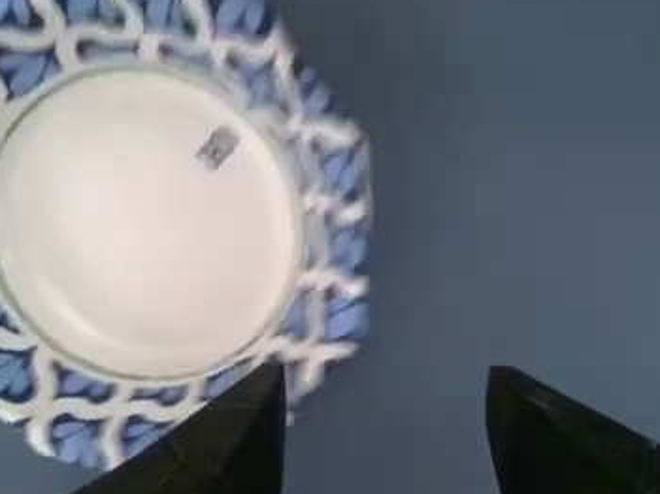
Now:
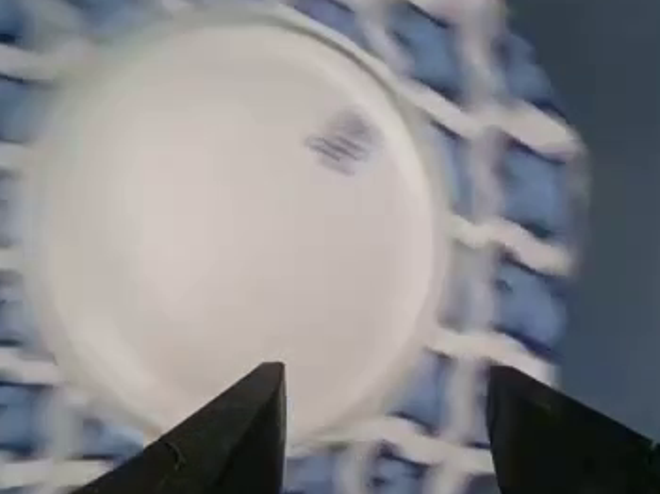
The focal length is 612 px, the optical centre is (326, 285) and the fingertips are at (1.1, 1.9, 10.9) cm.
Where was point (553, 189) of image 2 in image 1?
[352, 166]
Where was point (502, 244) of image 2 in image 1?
[329, 207]
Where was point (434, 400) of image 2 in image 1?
[301, 316]
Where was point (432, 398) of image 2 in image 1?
[299, 315]
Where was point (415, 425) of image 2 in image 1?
[293, 336]
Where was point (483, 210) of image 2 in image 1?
[313, 185]
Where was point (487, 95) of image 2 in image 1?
[298, 110]
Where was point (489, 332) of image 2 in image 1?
[328, 267]
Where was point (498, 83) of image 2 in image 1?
[295, 104]
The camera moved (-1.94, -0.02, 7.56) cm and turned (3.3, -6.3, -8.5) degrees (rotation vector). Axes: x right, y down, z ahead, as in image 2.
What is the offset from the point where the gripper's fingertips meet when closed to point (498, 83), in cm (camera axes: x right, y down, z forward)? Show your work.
Match in image 1: (295, 104)
Lens distortion: small
Without the rotation = (295, 104) rotated by (-3.3, 6.3, 8.5) degrees = (386, 144)
Disparity in x = 386 - 498 = -112 px
Pixels from centre = 386 - 326 = 60 px
Depth = (focal length * move right - pixels from centre * move ahead) / disparity = (612 * (-1.94) - 60 * 7.56) / (-112) = (-1187.28 - 453.6) / (-112) = -1640.88 / (-112) = 14.7 cm
Right of the camera = (x - centre x) * depth / focal length = (498 - 326) * 14.7 / 612 = 4.1 cm
Down from the camera = (y - centre y) * depth / focal length = (83 - 285) * 14.7 / 612 = -4.9 cm
Offset = (right, down, depth) - fingertips = (4.1, -4.9, 14.7) - (1.1, 1.9, 10.9) = (3.0, -6.8, 3.8) cm
Between the fingers? no
